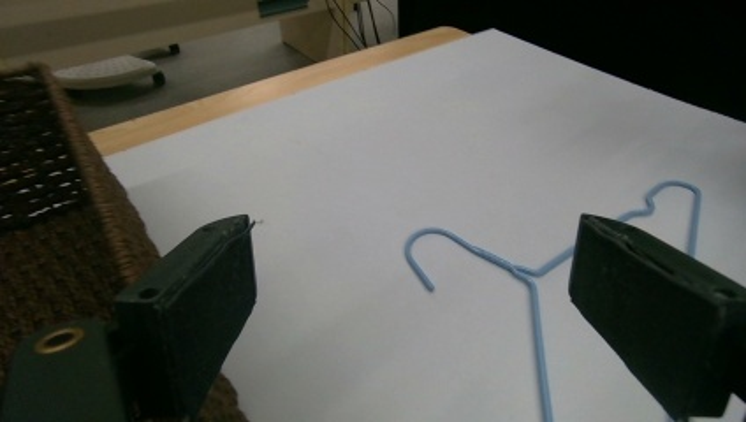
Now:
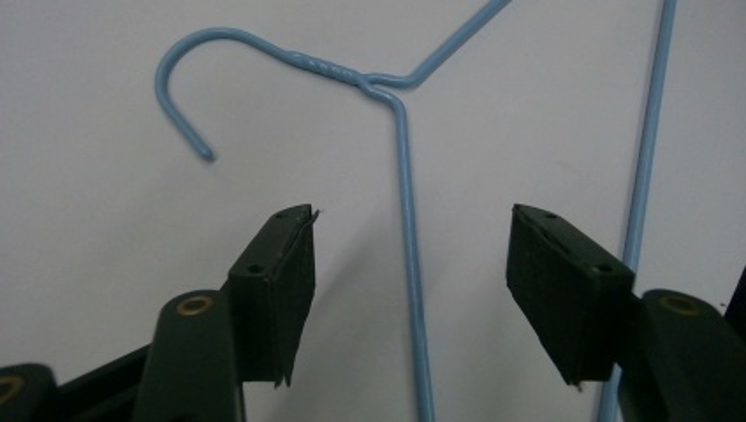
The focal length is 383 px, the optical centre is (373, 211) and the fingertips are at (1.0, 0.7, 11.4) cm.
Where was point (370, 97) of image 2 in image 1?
[516, 277]
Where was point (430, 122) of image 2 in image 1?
[549, 296]
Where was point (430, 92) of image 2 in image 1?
[549, 280]
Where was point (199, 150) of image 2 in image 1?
[427, 285]
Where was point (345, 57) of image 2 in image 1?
[503, 254]
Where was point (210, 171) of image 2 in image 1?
[431, 297]
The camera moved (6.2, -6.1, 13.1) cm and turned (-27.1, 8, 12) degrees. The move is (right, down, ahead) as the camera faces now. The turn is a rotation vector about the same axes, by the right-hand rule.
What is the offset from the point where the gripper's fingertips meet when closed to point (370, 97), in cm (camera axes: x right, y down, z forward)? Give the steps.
Same point in image 1: (516, 277)
Lens distortion: small
Without the rotation = (516, 277) rotated by (27.1, -8, -12) degrees = (454, 67)
Shift in x = 454 − 370 = 84 px
Pixels from centre = 454 − 373 = 81 px
Depth = (focal length × move right − pixels from centre × move ahead) / shift = (383 × 6.2 − 81 × 13.1) / 84 = (2374.6 − 1061.1) / 84 = 1313.5 / 84 = 15.6 cm
Right of the camera = (x − centre x) × depth / focal length = (370 − 373) × 15.6 / 383 = -0.1 cm
Down from the camera = (y − centre y) × depth / focal length = (97 − 211) × 15.6 / 383 = -4.6 cm
From the fingertips = (right, down, depth) − fingertips = (-0.1, -4.6, 15.6) − (1.0, 0.7, 11.4) = (-1.1, -5.3, 4.2) cm
Between the fingers? no
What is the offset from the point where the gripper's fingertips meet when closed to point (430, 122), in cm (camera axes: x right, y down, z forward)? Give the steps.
Same point in image 1: (549, 296)
Lens distortion: small
Without the rotation = (549, 296) rotated by (27.1, -8, -12) degrees = (486, 80)
Shift in x = 486 − 430 = 56 px
Pixels from centre = 486 − 373 = 113 px
Depth = (focal length × move right − pixels from centre × move ahead) / shift = (383 × 6.2 − 113 × 13.1) / 56 = (2374.6 − 1480.3) / 56 = 894.3 / 56 = 16.0 cm
Right of the camera = (x − centre x) × depth / focal length = (430 − 373) × 16.0 / 383 = 2.4 cm
Down from the camera = (y − centre y) × depth / focal length = (122 − 211) × 16.0 / 383 = -3.7 cm
From the fingertips = (right, down, depth) − fingertips = (2.4, -3.7, 16.0) − (1.0, 0.7, 11.4) = (1.4, -4.4, 4.6) cm
Between the fingers? no
